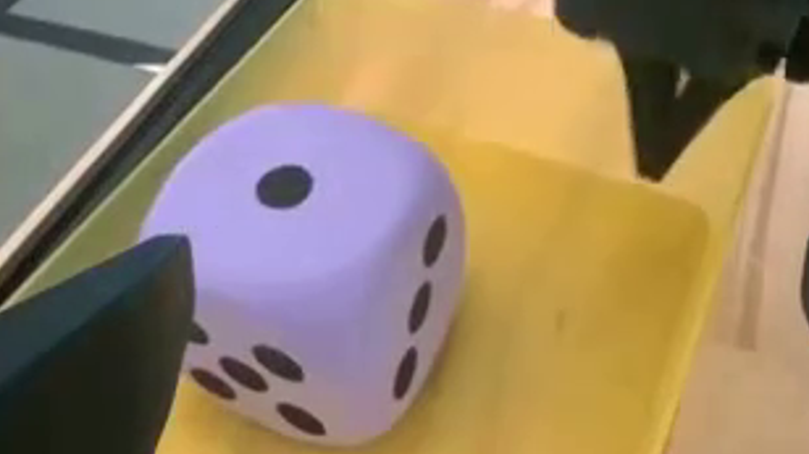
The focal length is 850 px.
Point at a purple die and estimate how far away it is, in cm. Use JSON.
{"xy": [298, 268], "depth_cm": 23.2}
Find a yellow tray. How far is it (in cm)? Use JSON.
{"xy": [623, 334], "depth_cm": 30.0}
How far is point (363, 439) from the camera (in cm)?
26.9
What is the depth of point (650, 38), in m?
0.188
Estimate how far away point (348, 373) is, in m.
0.240
